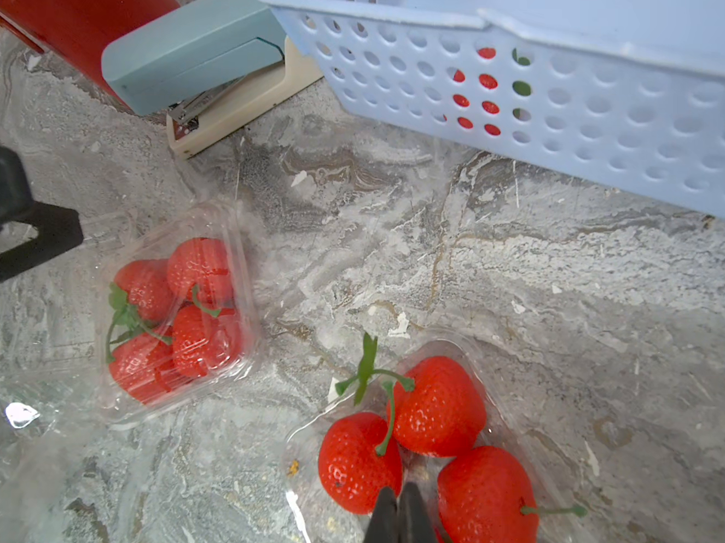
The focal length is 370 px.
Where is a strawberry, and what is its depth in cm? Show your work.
Pixel: (442, 416)
Edges: (396, 406), (485, 406)
Size in pixels = 485 - 396 = 89 px
Physical size: about 3.8 cm
Distance from the camera = focal length * physical size / size in pixels = 370 * 3.8 / 89 = 15.8 cm
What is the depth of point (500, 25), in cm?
12.5
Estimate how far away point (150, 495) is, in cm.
22.1
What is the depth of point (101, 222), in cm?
29.5
